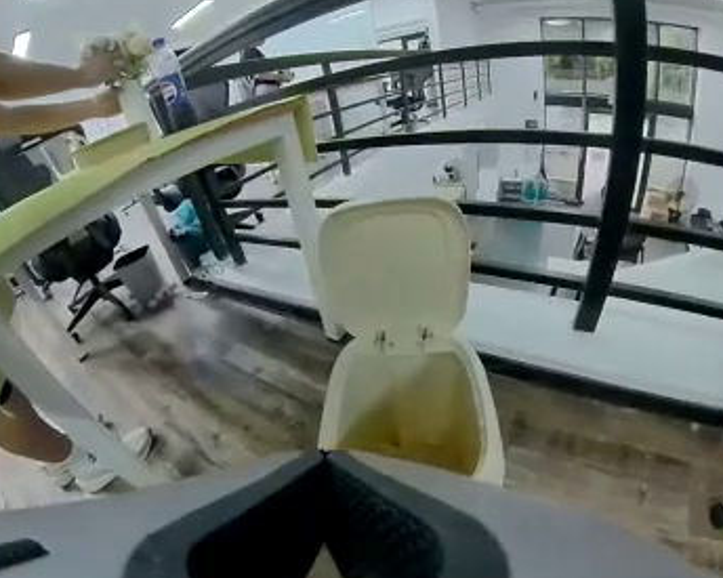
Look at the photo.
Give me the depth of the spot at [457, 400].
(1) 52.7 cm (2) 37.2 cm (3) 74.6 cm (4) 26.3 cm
1
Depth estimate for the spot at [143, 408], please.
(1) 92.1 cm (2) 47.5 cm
1
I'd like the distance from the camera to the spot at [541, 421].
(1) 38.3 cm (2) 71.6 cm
2
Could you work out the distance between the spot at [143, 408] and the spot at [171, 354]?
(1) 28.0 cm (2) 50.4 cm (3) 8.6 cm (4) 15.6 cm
1
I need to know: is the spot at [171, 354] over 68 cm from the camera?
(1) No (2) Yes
2
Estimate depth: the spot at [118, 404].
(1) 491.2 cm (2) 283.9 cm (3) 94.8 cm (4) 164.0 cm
3
